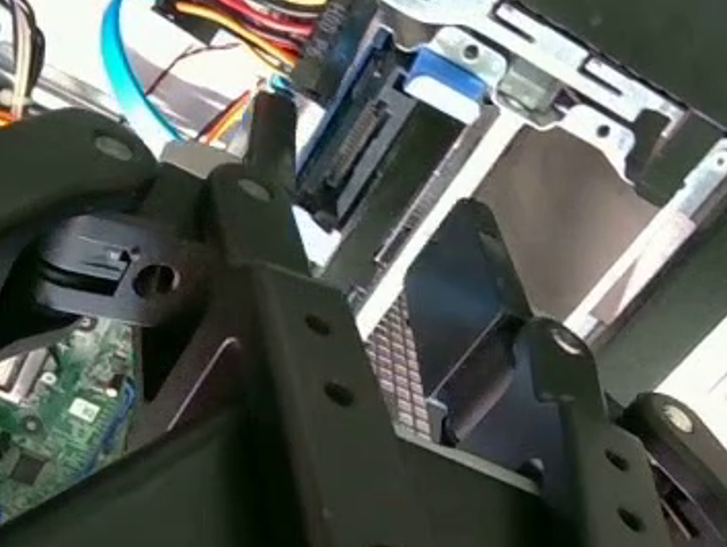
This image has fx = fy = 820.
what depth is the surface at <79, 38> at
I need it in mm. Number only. 325
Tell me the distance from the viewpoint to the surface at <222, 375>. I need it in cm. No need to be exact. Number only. 9
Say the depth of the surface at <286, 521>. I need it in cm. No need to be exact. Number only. 7
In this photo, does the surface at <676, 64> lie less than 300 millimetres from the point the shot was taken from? Yes.
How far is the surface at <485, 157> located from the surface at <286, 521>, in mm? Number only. 138
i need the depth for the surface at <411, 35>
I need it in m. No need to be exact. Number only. 0.17
